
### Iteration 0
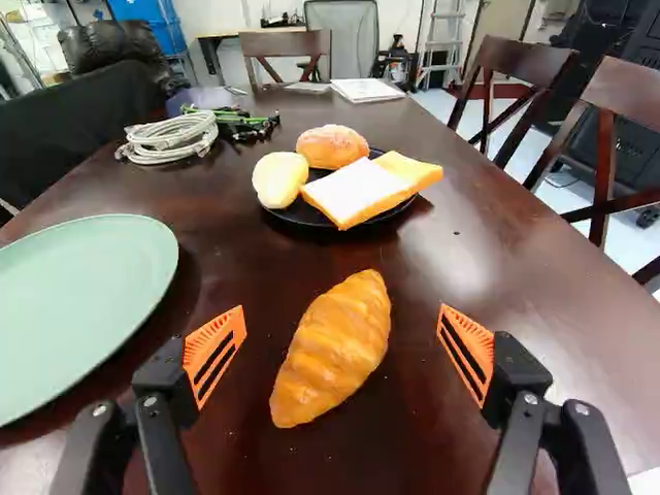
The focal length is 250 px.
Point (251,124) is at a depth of 57.2 centimetres.

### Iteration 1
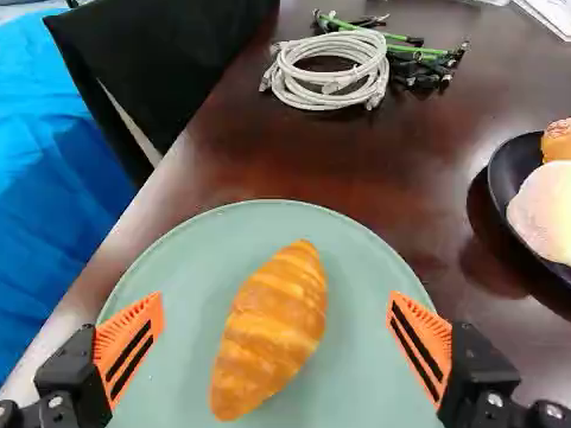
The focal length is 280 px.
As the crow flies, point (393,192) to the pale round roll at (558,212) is 13.4 centimetres.
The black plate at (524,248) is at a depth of 27.2 centimetres.
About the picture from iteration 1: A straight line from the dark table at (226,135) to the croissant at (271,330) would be 28.1 centimetres long.
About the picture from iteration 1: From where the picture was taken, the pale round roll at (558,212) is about 23.6 centimetres away.
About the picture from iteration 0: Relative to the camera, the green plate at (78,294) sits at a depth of 24.2 centimetres.
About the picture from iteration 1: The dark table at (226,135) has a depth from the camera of 38.2 centimetres.
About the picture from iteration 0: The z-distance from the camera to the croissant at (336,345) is 16.6 centimetres.
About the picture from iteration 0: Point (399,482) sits 14.7 centimetres from the camera.
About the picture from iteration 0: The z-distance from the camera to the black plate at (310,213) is 32.7 centimetres.
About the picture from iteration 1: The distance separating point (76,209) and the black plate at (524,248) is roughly 98.1 centimetres.
